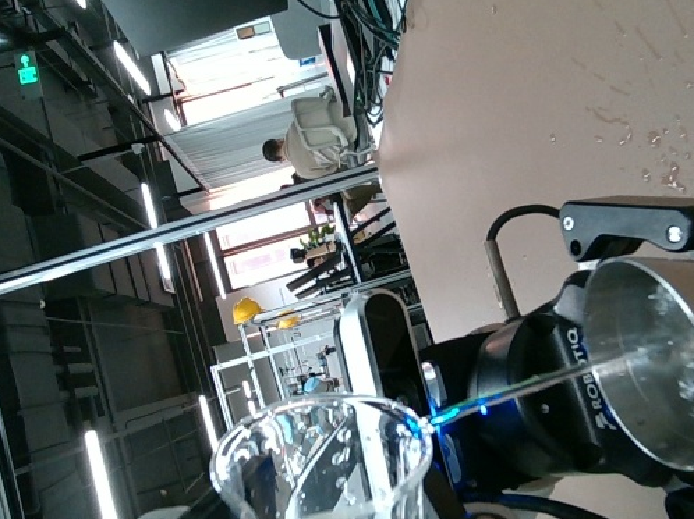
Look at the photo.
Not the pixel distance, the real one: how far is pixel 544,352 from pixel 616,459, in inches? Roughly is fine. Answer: About 2 in.
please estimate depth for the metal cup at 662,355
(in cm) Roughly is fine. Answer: About 15 cm.
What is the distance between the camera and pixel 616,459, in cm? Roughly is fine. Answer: About 21 cm.
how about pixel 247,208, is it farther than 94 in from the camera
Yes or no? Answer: No.
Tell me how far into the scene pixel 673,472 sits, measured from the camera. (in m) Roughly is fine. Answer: About 0.20 m.
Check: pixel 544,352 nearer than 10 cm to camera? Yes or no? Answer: No.
